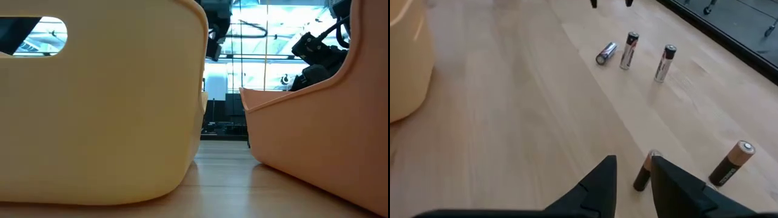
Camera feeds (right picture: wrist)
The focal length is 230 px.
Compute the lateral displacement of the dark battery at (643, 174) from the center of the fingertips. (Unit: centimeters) right: 1.1 centimeters
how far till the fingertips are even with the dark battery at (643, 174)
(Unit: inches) 1.9 inches
